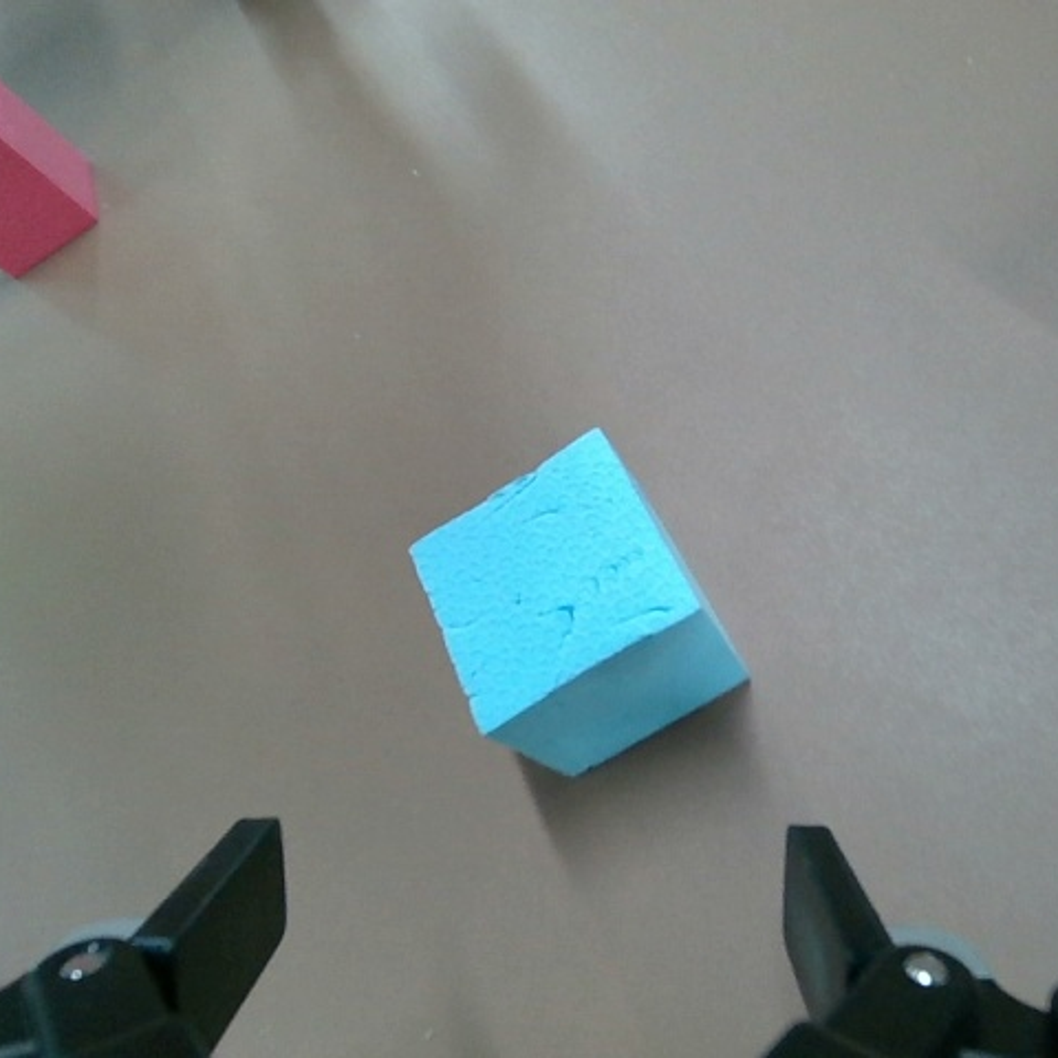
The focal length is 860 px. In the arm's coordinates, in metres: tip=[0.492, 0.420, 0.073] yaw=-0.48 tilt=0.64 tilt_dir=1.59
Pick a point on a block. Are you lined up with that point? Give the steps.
Block: pixel (585, 638)
Spot straight below the gripper: (657, 865)
Offset right in the picture ≈ 0.002 m
Offset up in the picture ≈ 0.047 m
Picture right, in the arm's axes = (cos(yaw), sin(yaw)) = (cos(-0.48), sin(-0.48)) = (0.887, -0.462)
Picture up, in the arm's axes = (-sin(yaw), cos(yaw)) = (0.462, 0.887)
Move = offset right * picture right + offset up * picture up = 0.002 * (0.887, -0.462) + 0.047 * (0.462, 0.887) = (0.023, 0.041) m
New position = tip + move = (0.492, 0.420) + (0.023, 0.041) = (0.515, 0.461) m
Distance to move = sqrt(0.023^2 + 0.041^2) = 0.047 m
Lined up (within 0.02 m)? 0.047 >= 0.02, so no
